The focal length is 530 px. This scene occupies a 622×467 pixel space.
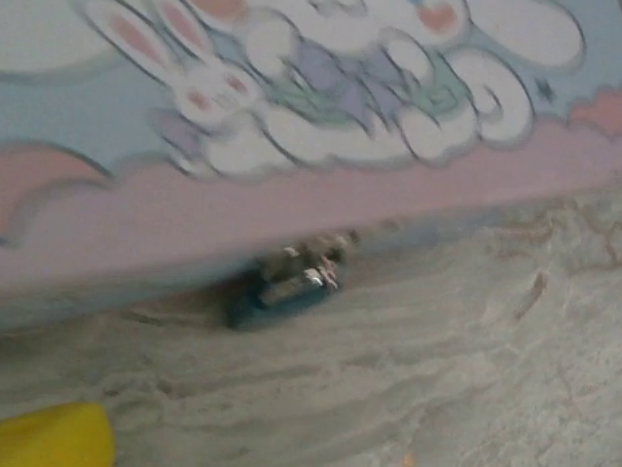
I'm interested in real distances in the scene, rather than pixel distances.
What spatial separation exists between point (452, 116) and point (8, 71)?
7.0 cm

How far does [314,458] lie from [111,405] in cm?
5.5

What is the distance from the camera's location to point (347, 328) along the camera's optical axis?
0.159 m

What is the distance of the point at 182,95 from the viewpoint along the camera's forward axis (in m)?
0.078

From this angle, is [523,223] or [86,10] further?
[523,223]

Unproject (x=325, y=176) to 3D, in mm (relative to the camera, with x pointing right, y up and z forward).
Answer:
(2, 9, 83)

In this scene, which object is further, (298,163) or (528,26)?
(528,26)

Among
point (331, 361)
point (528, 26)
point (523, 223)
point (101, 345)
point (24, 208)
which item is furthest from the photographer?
point (523, 223)

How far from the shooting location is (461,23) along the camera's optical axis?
10.4 centimetres

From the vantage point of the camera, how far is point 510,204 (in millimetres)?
98

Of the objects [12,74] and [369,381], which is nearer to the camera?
[12,74]

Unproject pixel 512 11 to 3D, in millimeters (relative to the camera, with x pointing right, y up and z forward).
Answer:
(44, 48, 111)

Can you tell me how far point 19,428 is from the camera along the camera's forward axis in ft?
0.263

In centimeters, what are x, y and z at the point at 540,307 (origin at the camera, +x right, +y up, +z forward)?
(8.6, -2.8, 19.0)

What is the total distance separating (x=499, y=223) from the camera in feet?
0.631

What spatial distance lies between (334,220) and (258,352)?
76 millimetres

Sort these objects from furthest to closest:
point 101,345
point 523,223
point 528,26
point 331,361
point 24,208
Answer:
1. point 523,223
2. point 331,361
3. point 101,345
4. point 528,26
5. point 24,208

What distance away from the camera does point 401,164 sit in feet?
0.294

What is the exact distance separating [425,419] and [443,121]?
0.337ft

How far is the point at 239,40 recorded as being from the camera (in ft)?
0.273

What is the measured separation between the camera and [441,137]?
94mm

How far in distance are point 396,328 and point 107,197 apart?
0.374ft

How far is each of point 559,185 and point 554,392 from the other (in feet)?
0.361
